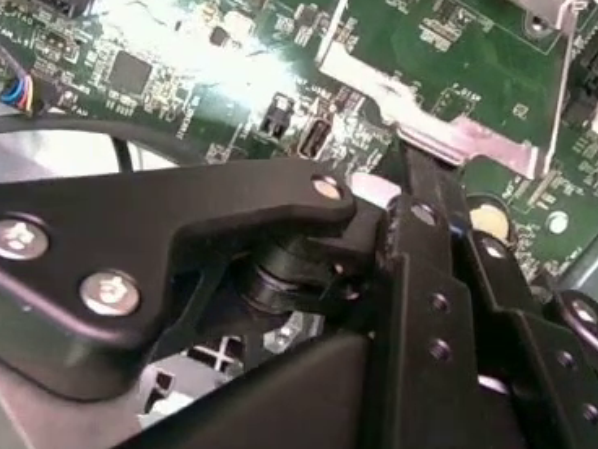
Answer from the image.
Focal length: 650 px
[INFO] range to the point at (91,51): 20.2 centimeters.
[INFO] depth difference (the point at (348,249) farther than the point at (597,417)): 3.4 centimeters.
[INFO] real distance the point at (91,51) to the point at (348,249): 12.6 centimeters.
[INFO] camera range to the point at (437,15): 18.6 centimeters.
